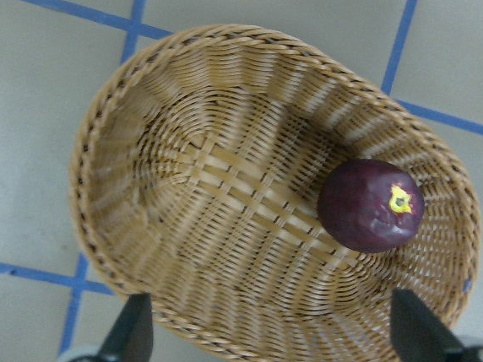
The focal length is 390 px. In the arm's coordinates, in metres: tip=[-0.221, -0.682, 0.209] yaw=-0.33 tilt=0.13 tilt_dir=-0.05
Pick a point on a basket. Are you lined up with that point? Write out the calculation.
Basket: at (210, 142)
Where the gripper would land: (225, 208)
Offset right in the image: about -0.012 m
Offset up in the image: about 0.060 m
Image right, in the arm's axes = (cos(yaw), sin(yaw)) = (cos(-0.33), sin(-0.33)) = (0.946, -0.324)
Image up, in the arm's axes = (-sin(yaw), cos(yaw)) = (0.324, 0.946)
Move = offset right * image right + offset up * image up = -0.012 * (0.946, -0.324) + 0.060 * (0.324, 0.946) = (0.008, 0.061) m
Target = tip + move = (-0.221, -0.682) + (0.008, 0.061) = (-0.213, -0.621) m
Length of the move = sqrt(0.008^2 + 0.061^2) = 0.062 m
Lined up (within 0.02 m)? 0.062 >= 0.02, so no
